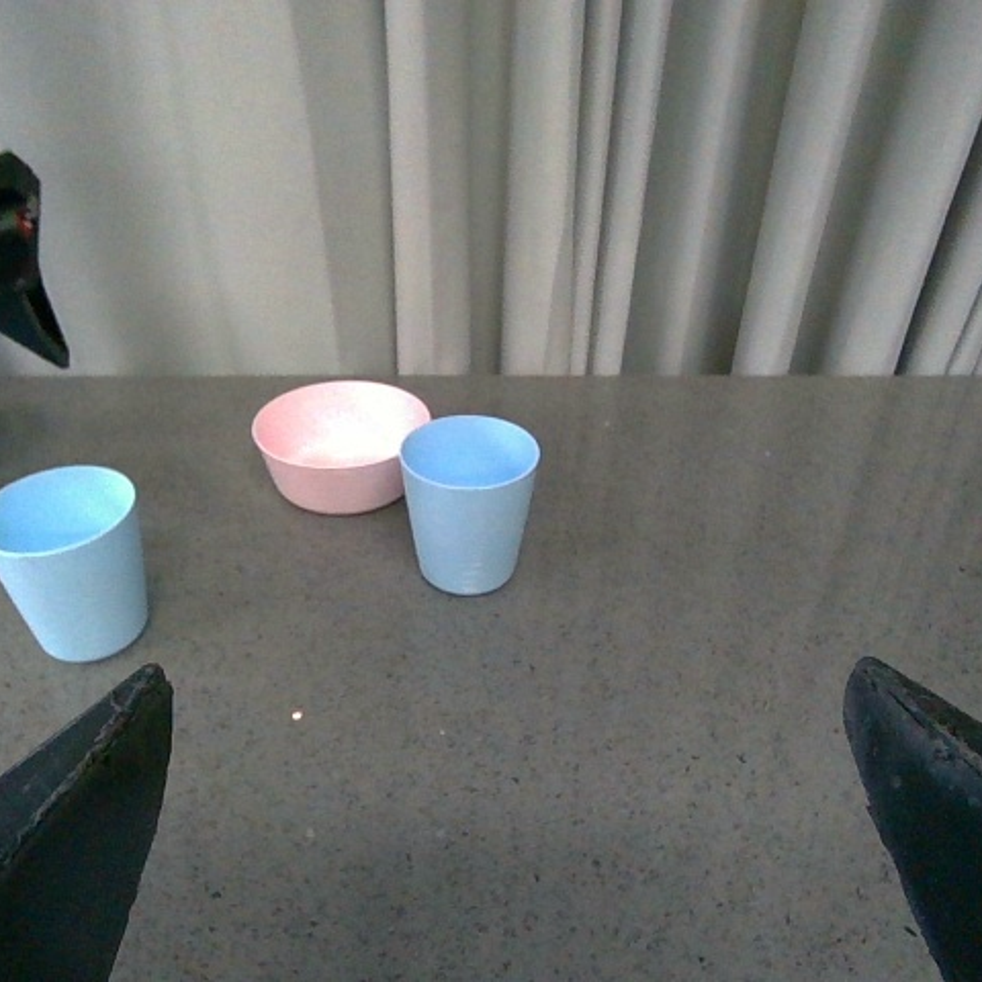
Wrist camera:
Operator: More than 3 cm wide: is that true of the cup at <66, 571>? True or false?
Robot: True
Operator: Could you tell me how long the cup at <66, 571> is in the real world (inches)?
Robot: My estimate is 4.0 in.
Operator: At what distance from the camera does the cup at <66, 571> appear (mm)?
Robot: Close to 387 mm.
